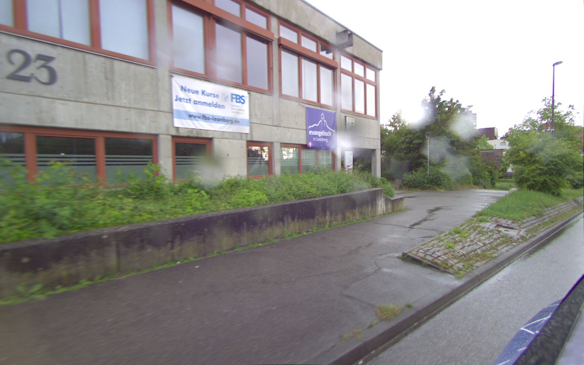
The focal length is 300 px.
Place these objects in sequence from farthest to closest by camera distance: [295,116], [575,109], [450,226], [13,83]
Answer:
[575,109], [295,116], [450,226], [13,83]

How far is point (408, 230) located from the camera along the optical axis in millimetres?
7458

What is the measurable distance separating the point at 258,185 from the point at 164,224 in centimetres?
277

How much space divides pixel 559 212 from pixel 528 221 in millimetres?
5028

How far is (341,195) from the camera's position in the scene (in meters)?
8.14

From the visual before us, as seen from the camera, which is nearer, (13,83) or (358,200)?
(13,83)

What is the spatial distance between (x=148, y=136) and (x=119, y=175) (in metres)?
1.23

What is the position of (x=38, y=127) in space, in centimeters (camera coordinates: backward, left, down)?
(-542, 448, -88)

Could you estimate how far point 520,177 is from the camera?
17.8 m

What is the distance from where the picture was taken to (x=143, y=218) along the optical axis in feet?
14.9

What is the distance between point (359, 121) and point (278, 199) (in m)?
8.50

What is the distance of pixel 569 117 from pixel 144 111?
67.1 metres

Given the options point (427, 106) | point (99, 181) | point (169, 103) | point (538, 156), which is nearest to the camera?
point (99, 181)

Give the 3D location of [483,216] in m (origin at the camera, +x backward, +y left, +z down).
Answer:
(-8.91, -5.77, 1.05)

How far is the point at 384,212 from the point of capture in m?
10.2

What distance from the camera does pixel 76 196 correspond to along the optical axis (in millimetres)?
4128

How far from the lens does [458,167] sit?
88.5ft

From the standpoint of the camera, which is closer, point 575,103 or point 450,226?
point 450,226

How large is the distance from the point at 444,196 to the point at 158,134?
14320 mm

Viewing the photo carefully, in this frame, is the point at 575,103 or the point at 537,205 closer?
the point at 537,205

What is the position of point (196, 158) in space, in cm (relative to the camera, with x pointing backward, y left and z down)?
(-793, 241, -53)

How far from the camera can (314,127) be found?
11.4 m

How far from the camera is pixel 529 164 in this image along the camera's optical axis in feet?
57.0
